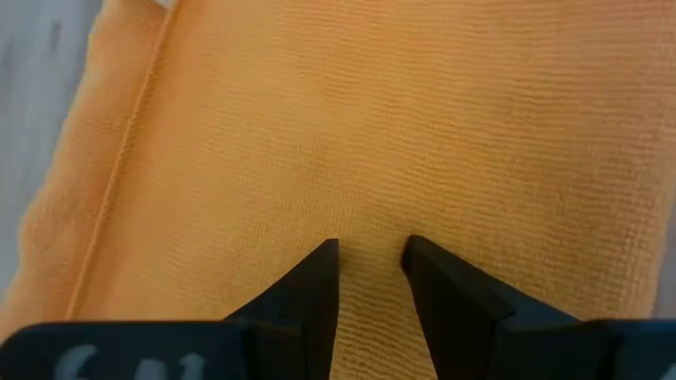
Question: Forward gap along the approach axis between gripper tips and the orange towel at (367,121) (cm)?
Answer: 1.4 cm

Question: Tell me the sideways offset of the orange towel at (367,121) relative to the end effector. Give it in cm.
Answer: left: 0.2 cm

Question: wrist camera: gripper needs up or down to point at the orange towel at (367,121)?
Answer: up

